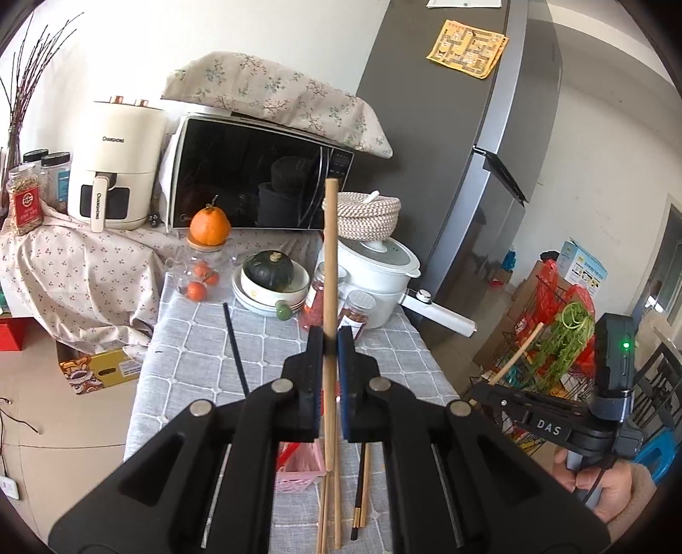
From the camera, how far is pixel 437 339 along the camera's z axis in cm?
106.0

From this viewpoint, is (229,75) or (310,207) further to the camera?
(310,207)

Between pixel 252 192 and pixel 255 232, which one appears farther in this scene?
pixel 255 232

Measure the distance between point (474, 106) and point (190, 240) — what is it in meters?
0.785

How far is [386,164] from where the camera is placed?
801 mm

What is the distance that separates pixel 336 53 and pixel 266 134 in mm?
583

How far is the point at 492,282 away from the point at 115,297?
111.50 inches

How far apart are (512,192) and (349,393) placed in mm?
1016

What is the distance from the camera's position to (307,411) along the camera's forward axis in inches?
2.79

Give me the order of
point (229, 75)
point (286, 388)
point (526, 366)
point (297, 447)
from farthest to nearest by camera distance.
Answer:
point (526, 366), point (229, 75), point (297, 447), point (286, 388)

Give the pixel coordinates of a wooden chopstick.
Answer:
(328, 273)

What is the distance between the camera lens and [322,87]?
49.1 cm

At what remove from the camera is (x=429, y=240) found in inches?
28.01

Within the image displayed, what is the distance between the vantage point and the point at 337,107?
0.541 metres

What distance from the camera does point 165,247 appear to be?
20.25 inches

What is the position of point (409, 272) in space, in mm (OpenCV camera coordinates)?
(165, 10, 523)

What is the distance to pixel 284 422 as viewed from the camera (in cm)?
6.8

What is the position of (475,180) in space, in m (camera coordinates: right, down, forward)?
(0.385, -0.231, 0.585)

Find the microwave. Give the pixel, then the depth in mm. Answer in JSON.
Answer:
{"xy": [259, 174], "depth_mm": 557}
